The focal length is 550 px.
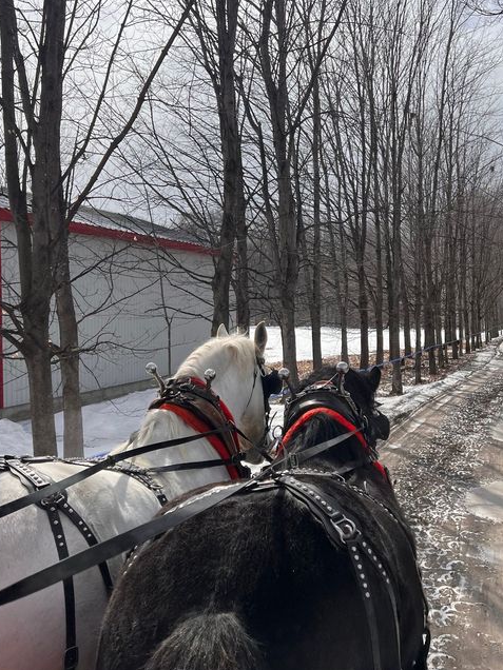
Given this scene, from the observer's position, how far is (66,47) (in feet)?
14.3

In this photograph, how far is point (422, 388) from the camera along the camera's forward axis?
1537cm

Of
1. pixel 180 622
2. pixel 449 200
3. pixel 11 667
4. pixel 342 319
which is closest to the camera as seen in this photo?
pixel 180 622

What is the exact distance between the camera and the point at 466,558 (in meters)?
4.81

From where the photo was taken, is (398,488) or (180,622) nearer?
(180,622)

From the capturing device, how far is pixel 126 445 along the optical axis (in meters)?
3.03

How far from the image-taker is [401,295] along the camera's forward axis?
57.8 feet

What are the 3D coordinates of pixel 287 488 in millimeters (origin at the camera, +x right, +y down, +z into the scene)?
(114, 473, 1700)

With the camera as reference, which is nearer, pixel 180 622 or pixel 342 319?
pixel 180 622

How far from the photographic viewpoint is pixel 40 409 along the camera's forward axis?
4.29m

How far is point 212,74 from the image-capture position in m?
6.98

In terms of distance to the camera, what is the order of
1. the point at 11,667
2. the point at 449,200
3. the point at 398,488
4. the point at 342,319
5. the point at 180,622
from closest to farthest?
the point at 180,622, the point at 11,667, the point at 398,488, the point at 342,319, the point at 449,200

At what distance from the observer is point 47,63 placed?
13.0ft

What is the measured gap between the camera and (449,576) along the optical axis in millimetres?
4463

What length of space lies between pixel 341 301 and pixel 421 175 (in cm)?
604

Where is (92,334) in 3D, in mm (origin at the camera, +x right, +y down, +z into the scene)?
(-3987, -29, 14129)

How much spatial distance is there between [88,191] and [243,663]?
3.83m

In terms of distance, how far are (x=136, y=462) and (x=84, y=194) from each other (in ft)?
8.21

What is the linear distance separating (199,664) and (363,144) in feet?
47.9

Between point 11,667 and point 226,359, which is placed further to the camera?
point 226,359

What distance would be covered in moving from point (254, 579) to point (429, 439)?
8.44 m

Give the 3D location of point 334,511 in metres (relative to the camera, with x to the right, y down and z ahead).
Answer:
(0.25, 0.51, 1.59)

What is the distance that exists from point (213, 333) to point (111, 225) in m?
11.8
